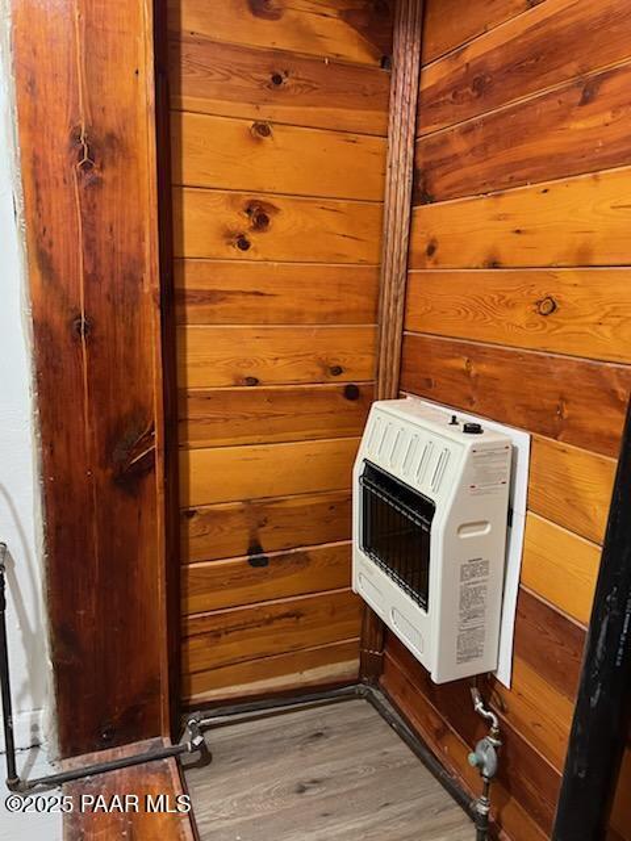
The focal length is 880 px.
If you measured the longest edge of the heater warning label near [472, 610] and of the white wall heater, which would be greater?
white wall heater

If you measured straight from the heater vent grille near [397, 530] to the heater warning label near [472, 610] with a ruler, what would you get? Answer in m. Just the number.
0.23

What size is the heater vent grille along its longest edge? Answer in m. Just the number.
0.33

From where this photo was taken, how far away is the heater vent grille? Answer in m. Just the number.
1.87

